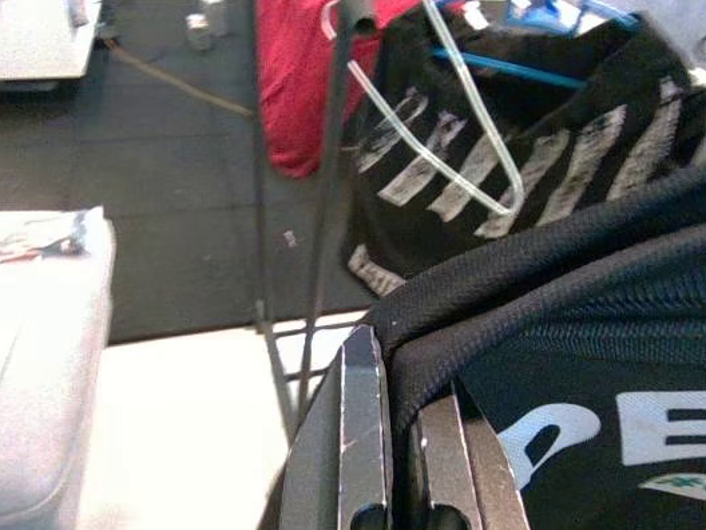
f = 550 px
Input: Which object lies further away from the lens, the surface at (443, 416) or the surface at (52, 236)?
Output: The surface at (52, 236).
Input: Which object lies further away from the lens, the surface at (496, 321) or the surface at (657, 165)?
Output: The surface at (657, 165).
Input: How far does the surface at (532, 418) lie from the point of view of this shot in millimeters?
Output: 108 mm.
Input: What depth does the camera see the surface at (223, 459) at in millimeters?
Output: 964 mm.
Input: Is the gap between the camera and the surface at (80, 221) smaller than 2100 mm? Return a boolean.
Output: True
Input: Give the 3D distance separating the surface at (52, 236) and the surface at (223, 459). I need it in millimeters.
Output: 480 mm.
